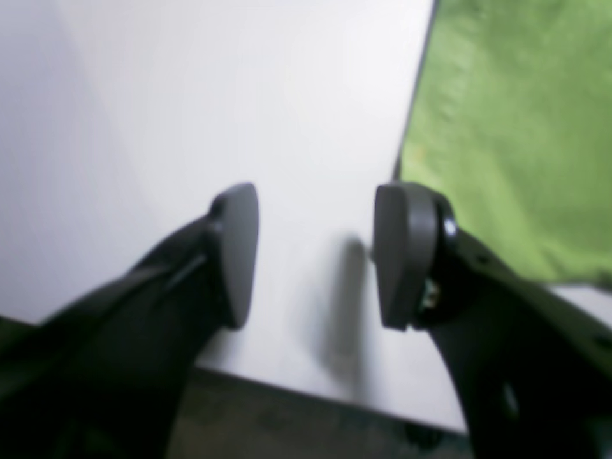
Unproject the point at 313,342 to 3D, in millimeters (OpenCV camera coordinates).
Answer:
(4, 49, 150)

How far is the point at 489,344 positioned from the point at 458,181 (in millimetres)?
81

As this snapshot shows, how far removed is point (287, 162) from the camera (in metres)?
0.146

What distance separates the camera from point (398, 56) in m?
0.137

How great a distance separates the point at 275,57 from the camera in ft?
0.473

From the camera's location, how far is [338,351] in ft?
0.488

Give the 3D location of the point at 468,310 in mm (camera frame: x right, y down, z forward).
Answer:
(37, 19, 77)

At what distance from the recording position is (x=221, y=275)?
0.090 metres

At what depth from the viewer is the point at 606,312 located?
5.17 inches

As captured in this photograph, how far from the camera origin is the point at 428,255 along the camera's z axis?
82 millimetres

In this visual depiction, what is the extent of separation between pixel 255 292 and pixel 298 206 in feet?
0.137

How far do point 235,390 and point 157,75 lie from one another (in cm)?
14.3

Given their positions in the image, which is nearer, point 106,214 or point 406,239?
point 406,239

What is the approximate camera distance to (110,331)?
60 mm

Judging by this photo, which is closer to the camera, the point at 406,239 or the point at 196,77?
the point at 406,239

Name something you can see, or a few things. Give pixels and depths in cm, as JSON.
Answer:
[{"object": "T-shirt", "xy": [564, 133], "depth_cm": 12.8}]

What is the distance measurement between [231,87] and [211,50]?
0.057ft
